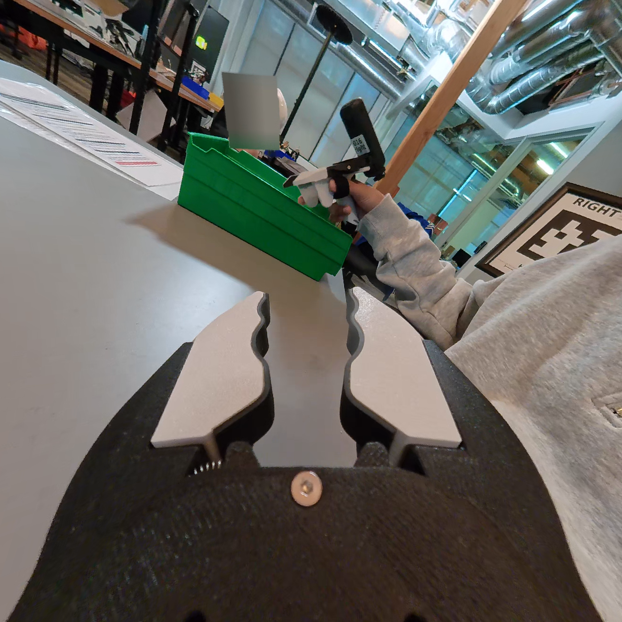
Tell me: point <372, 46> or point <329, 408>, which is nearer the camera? point <329, 408>
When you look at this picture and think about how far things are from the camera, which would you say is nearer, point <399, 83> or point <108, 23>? point <108, 23>
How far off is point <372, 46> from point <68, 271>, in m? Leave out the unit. 6.24
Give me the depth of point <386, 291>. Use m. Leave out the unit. 1.93
